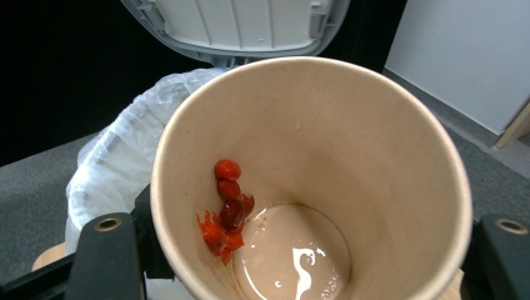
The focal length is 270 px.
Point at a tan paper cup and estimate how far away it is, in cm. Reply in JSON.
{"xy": [341, 148], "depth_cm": 12.2}
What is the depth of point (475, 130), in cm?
135.6
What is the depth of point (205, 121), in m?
0.091
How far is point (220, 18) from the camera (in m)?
0.251
